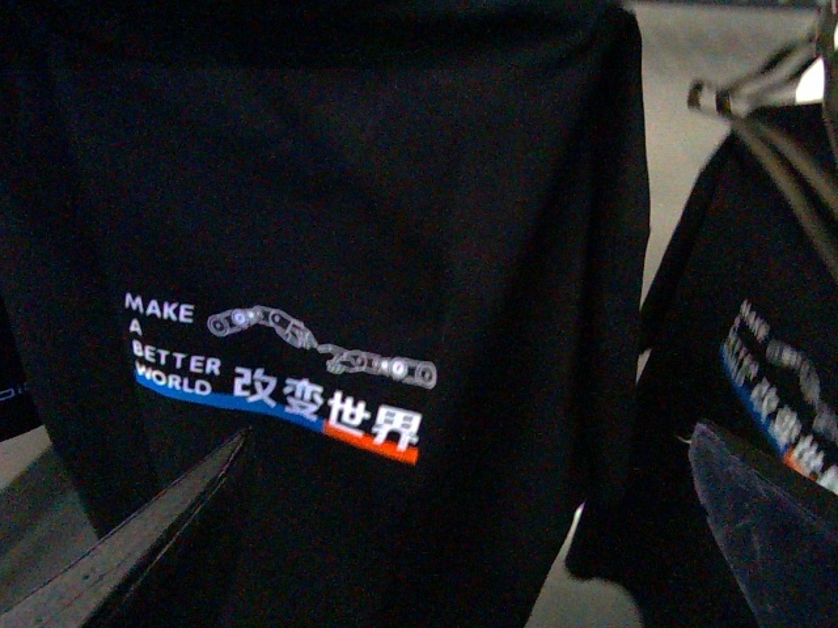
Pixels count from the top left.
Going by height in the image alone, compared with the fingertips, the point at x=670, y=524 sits lower.
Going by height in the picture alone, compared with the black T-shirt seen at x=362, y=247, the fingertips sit lower.
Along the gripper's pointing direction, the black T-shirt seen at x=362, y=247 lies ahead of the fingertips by 7 inches.
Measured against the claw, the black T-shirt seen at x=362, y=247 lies left.
